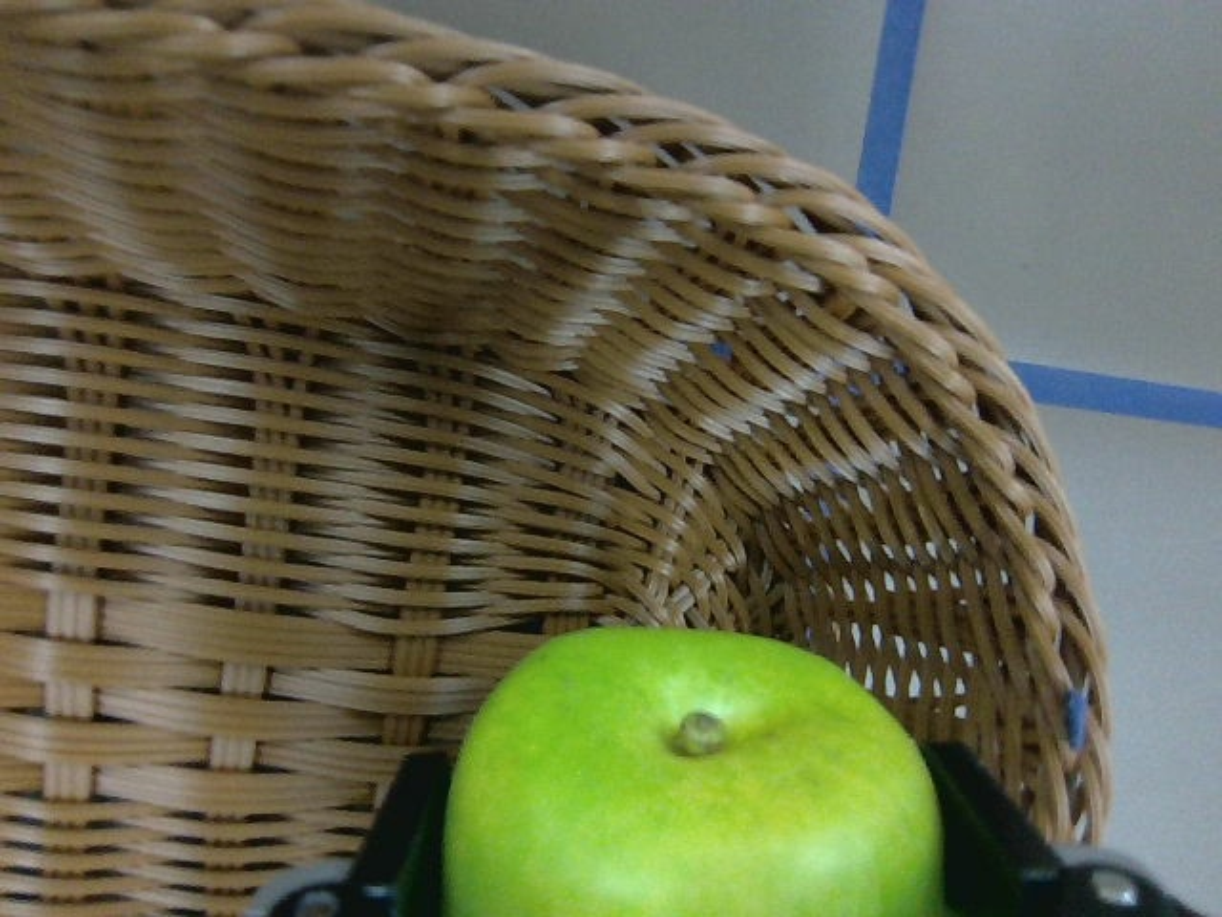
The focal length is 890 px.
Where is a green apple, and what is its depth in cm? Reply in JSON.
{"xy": [652, 772], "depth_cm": 12.4}
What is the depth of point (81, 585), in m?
0.170
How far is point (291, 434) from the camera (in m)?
0.178
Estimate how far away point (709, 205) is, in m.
0.141
